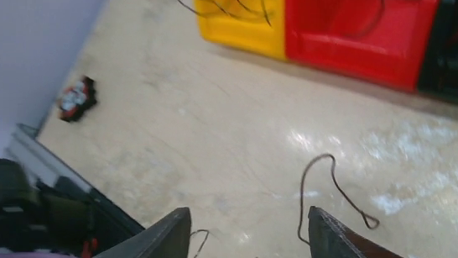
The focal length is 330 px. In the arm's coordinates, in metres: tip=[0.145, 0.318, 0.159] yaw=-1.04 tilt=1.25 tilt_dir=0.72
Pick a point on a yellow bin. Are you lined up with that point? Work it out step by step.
Yellow bin: at (239, 2)
Spot straight below the gripper: (339, 246)
Error right in the picture ~ -0.085 m
Error up in the picture ~ 0.278 m
Picture right, in the arm's axes = (cos(yaw), sin(yaw)) = (cos(-1.04), sin(-1.04)) = (0.506, -0.862)
Picture up, in the arm's axes = (-sin(yaw), cos(yaw)) = (0.862, 0.506)
Move = error right * picture right + error up * picture up = -0.085 * (0.506, -0.862) + 0.278 * (0.862, 0.506) = (0.197, 0.214) m
Goal = tip + move = (0.145, 0.318) + (0.197, 0.214) = (0.342, 0.532) m
Length of the move = sqrt(0.197**2 + 0.214**2) = 0.291 m
Lined up (within 0.02 m)? 0.291 >= 0.02, so no
